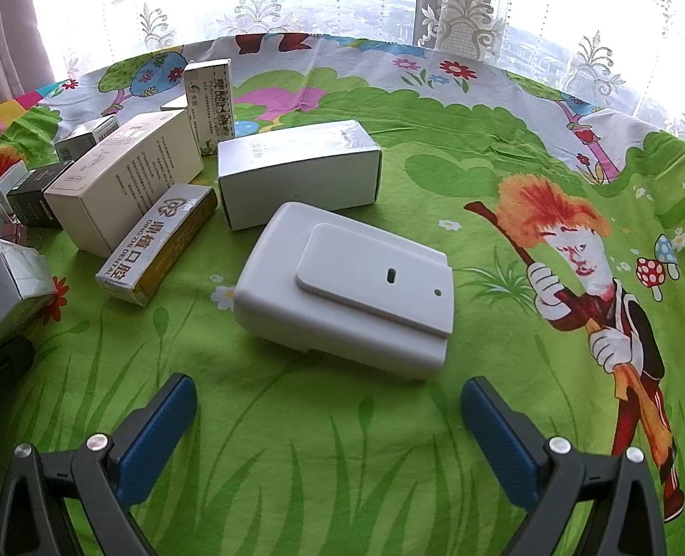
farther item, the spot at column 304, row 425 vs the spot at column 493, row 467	The spot at column 304, row 425
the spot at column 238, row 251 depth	15.6 centimetres
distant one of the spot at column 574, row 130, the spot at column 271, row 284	The spot at column 574, row 130
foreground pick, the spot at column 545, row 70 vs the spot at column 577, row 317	The spot at column 577, row 317
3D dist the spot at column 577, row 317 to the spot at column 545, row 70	38.6 centimetres
